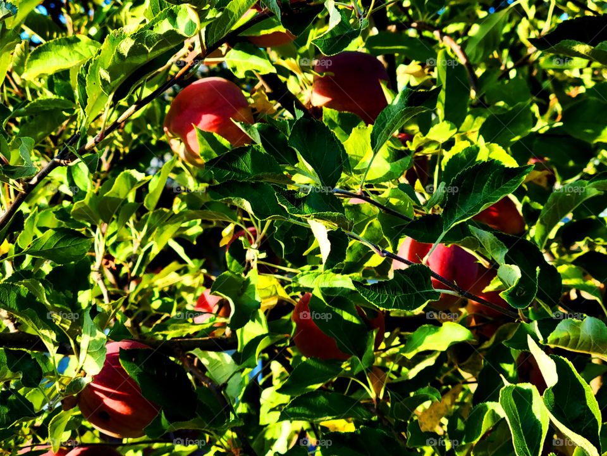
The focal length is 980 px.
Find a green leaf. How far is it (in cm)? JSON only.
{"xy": [134, 54], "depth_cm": 66.6}
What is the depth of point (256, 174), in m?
0.652
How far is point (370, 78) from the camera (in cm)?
93.0
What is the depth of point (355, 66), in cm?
92.2
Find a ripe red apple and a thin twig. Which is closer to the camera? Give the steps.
Ripe red apple: at (117, 397), depth ≈ 83.7 cm
Thin twig: at (435, 275), depth ≈ 65.4 cm
Depths: 65.4 < 83.7
Answer: thin twig
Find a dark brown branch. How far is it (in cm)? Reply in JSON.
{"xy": [371, 202], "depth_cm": 69.1}
